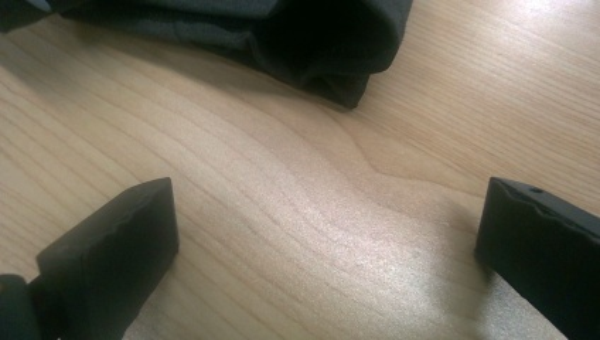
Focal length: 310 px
the point at column 176, row 116 distance from viewpoint (cm):
12.5
the garment at column 317, row 48 z distance from camera (cm):
12.5
deeper of the point at column 275, row 303 and the point at column 304, row 85:
point at column 304, row 85
camera depth of the point at column 522, row 46 (cm):
13.4
distance from camera to the point at column 95, row 153 (cm):
11.9
the point at column 273, row 163 observed depth (cm):
11.5
